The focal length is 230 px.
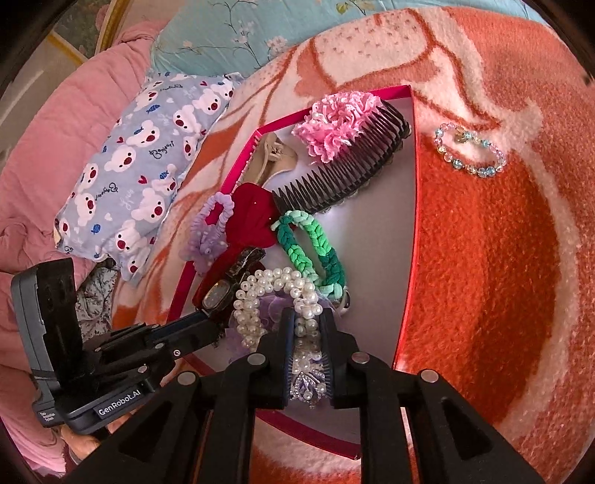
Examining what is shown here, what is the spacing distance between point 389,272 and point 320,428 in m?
0.10

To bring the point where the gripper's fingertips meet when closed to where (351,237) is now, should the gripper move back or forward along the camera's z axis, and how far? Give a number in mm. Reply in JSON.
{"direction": "forward", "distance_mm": 30}

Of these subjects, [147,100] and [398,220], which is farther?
[147,100]

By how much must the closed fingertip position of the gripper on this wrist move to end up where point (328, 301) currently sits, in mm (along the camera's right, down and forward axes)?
(15, -10, 0)

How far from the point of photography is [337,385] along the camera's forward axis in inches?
2.76

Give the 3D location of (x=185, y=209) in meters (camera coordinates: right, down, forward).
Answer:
(-0.206, -0.082, 0.366)

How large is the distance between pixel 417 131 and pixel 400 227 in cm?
7.4

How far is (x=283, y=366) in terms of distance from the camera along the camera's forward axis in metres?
0.08

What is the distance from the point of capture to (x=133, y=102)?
352mm

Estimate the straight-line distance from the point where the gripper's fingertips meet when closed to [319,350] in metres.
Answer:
0.02

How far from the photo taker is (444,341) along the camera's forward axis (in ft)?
0.35

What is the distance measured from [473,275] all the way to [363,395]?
10.4 cm

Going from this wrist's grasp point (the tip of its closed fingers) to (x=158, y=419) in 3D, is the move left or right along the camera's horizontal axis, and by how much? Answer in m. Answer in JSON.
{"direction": "left", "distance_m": 0.047}

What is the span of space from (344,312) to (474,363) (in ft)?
0.29

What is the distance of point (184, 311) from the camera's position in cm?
21.6

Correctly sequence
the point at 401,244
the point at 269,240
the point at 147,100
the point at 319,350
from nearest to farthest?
the point at 319,350
the point at 401,244
the point at 269,240
the point at 147,100

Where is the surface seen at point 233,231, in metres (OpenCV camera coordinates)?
(-0.063, -0.022, 0.206)

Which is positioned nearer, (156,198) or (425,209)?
(425,209)

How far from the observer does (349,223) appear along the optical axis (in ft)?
0.54

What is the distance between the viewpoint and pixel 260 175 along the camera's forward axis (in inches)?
8.67

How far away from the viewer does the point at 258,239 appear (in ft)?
0.66

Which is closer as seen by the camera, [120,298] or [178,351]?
[178,351]

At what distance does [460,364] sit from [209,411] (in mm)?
128

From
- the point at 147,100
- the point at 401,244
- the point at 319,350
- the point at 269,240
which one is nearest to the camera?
the point at 319,350

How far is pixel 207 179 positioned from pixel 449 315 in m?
0.40

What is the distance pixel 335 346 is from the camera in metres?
0.09

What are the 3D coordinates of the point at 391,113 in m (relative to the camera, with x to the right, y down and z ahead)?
(0.069, -0.109, 0.143)
